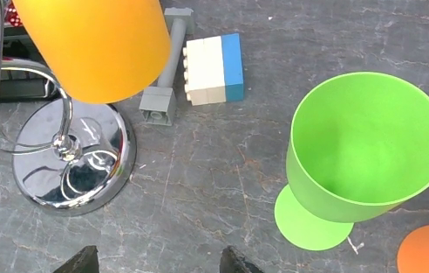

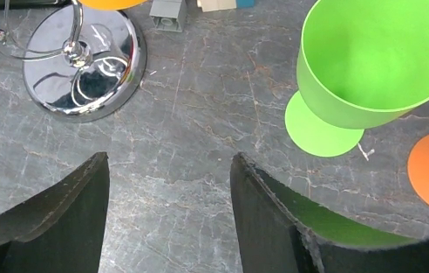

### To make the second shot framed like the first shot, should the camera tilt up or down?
Up.

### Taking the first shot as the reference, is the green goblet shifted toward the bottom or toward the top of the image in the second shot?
Toward the top.

